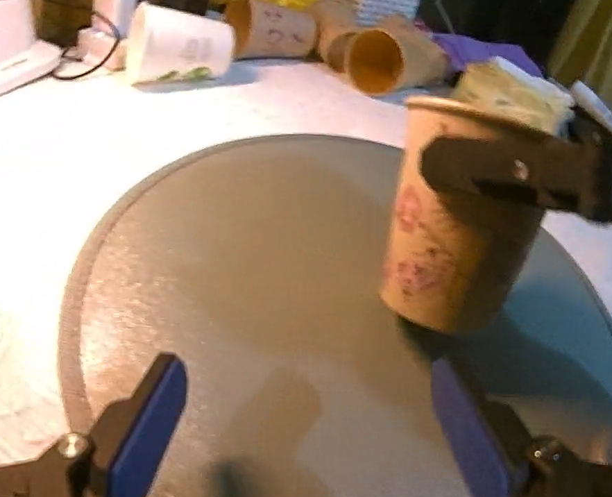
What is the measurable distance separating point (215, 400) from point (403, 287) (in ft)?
0.274

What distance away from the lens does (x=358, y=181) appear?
27.6 cm

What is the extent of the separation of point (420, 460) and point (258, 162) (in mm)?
197

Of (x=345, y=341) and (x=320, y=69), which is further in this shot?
(x=320, y=69)

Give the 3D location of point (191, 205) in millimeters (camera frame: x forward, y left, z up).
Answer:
(221, 61, 23)

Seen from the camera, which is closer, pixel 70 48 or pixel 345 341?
pixel 345 341

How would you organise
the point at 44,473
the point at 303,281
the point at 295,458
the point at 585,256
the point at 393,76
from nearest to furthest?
the point at 44,473
the point at 295,458
the point at 303,281
the point at 585,256
the point at 393,76

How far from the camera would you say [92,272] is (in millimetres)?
172

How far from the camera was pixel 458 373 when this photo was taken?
104 millimetres

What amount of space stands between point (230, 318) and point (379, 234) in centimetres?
10.5

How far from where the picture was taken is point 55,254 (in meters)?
0.176

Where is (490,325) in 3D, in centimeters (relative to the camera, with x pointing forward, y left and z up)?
(20.3, -9.6, -4.0)

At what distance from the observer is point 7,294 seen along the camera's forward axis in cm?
15.2

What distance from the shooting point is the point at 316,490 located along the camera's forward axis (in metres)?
0.127

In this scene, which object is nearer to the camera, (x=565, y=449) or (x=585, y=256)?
(x=565, y=449)

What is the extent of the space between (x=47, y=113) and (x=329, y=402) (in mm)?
281

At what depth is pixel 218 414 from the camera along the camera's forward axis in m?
0.141

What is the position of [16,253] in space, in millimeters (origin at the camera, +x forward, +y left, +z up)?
(169, 138, -2)

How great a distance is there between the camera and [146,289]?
17.3 centimetres

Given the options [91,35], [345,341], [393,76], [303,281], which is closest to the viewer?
[345,341]

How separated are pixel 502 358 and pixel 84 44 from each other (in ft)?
1.427

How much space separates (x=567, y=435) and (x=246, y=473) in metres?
0.148

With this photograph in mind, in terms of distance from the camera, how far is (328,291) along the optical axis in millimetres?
197
